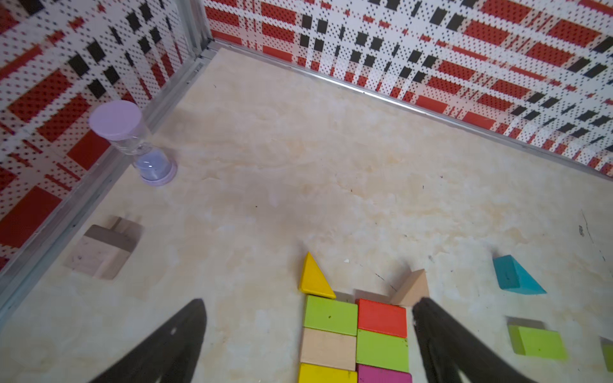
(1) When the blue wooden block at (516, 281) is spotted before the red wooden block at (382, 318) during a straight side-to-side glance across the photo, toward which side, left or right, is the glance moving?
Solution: left
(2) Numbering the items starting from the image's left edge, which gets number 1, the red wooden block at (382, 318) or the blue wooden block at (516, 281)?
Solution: the red wooden block
